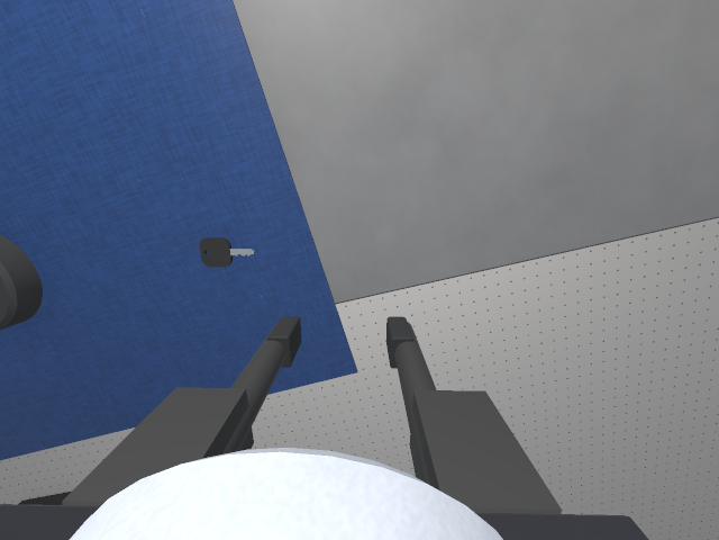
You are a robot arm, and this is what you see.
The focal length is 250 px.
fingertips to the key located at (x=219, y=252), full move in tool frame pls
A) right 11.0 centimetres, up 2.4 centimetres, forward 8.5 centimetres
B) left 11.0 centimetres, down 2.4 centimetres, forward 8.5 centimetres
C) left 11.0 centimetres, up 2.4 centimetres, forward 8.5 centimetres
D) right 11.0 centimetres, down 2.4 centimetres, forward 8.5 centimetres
C
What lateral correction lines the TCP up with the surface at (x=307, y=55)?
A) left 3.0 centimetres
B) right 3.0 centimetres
A
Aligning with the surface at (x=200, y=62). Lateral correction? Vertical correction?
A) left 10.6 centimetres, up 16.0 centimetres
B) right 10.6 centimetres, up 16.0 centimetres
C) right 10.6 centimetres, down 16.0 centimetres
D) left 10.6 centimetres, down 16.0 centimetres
A
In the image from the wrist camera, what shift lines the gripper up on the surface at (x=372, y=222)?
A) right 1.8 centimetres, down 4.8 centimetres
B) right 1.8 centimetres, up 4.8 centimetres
B
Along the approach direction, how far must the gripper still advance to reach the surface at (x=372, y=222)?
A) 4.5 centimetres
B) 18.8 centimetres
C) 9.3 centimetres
C
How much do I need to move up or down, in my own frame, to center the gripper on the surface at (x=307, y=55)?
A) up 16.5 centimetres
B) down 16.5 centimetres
A
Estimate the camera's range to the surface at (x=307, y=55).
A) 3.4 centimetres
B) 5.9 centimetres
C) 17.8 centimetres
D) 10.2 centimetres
C
